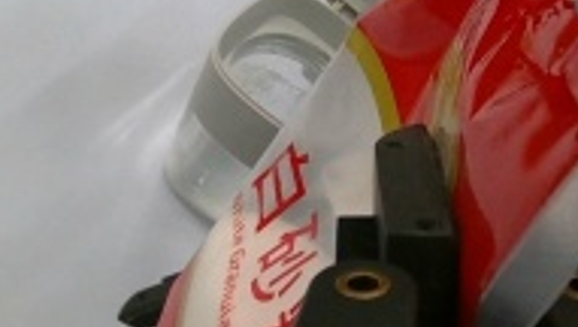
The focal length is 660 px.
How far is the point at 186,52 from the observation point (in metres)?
0.399

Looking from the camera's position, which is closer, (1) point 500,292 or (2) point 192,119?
(1) point 500,292

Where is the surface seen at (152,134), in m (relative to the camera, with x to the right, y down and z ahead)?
(-0.072, -0.015, 0.364)

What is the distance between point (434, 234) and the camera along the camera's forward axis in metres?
0.082

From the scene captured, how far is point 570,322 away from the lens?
6.5 centimetres

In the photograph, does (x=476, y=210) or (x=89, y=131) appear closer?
(x=476, y=210)

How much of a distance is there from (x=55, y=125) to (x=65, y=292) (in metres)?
0.088

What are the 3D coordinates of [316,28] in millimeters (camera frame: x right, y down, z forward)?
(14, -65, 319)

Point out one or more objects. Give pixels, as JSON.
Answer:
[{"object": "red-and-clear pouch", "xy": [482, 95]}]

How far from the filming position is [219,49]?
278 millimetres

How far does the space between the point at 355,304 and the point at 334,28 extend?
0.256m

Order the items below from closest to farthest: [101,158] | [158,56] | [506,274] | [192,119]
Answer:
1. [506,274]
2. [192,119]
3. [101,158]
4. [158,56]

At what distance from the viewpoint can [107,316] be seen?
1.016 ft

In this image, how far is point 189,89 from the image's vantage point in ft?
1.270

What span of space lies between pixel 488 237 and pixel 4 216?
0.936 ft

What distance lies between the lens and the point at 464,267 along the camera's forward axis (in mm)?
81

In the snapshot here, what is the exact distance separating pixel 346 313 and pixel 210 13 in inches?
14.59

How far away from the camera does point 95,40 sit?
0.381 m
